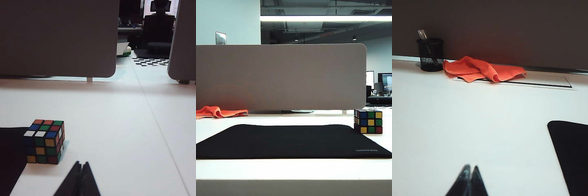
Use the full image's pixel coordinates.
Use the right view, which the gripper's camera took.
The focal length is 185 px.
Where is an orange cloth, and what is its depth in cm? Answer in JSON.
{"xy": [481, 70], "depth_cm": 64.0}
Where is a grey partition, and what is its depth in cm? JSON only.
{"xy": [518, 28], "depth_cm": 64.2}
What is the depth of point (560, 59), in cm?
68.3
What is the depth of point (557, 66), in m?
0.697
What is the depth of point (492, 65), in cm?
70.3
